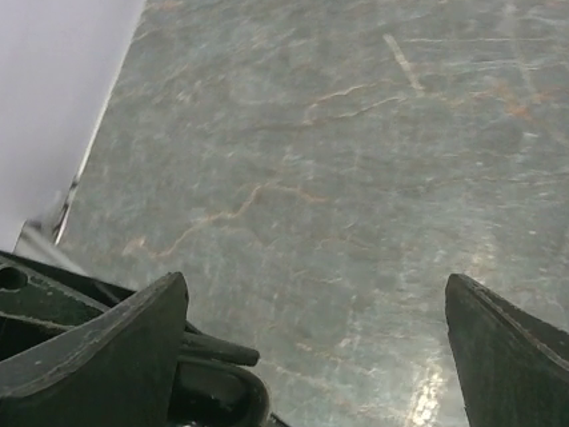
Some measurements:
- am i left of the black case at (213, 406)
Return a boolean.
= False
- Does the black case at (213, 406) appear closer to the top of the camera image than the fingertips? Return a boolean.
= False
